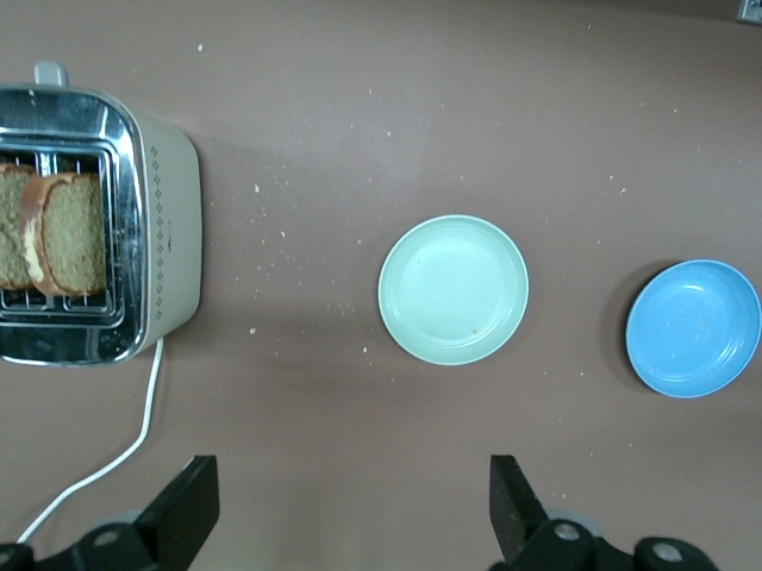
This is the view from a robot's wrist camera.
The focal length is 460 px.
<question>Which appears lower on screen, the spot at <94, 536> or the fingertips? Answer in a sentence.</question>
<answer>The spot at <94, 536> is lower in the photo.</answer>
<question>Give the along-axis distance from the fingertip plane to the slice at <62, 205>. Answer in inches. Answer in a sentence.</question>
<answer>The forward distance from the fingertips along the approach axis to the slice at <62, 205> is 8.7 inches.</answer>
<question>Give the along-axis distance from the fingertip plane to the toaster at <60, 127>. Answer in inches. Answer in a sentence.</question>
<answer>The forward distance from the fingertips along the approach axis to the toaster at <60, 127> is 9.4 inches.</answer>
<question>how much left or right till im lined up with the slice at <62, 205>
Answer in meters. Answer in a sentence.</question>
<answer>The lateral move that lines the hand up with the slice at <62, 205> is 0.254 meters left.</answer>
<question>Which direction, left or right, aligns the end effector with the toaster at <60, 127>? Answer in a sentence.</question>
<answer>Aligning the TCP with the toaster at <60, 127> requires a shift to the left.</answer>
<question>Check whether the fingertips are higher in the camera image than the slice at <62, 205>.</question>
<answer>No.</answer>
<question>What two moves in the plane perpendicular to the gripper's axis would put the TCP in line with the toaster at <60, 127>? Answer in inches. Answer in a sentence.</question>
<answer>Aligning the claw with the toaster at <60, 127> in the tool frame takes 10.4 inches left and 7.1 inches up.</answer>
